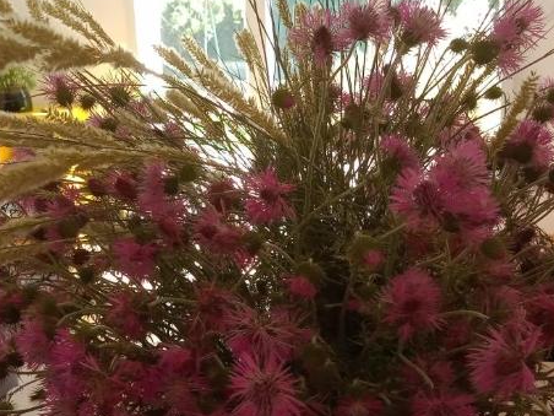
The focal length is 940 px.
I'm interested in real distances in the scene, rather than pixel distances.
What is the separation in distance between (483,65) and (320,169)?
0.50 feet

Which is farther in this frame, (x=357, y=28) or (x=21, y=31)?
(x=357, y=28)

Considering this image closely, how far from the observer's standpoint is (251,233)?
0.64m

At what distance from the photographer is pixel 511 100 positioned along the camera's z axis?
2.87 ft

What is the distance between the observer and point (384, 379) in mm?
685

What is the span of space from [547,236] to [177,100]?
338mm

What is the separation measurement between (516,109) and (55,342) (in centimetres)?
44

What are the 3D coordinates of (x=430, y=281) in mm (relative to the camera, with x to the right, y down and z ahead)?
(100, 48, 614)

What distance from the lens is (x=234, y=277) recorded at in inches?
28.6

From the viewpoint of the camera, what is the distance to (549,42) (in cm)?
487

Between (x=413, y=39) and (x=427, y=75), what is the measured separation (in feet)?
0.62

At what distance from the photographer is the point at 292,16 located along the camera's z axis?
3.10 ft

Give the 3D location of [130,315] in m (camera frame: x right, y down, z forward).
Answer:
(-0.11, 0.08, 0.67)

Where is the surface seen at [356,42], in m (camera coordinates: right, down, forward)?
(0.06, -0.13, 0.77)

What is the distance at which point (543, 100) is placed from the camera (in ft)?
2.63

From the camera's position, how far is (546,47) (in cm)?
484

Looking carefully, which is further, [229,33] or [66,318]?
[229,33]

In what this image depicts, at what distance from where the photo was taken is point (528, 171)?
775 mm

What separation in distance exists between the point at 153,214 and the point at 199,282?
0.35ft

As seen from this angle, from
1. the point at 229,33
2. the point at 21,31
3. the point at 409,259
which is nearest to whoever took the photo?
the point at 21,31

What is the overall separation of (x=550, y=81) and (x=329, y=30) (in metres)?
0.22

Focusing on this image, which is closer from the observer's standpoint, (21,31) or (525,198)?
(21,31)

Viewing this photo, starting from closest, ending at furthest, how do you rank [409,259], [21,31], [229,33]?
[21,31] < [409,259] < [229,33]
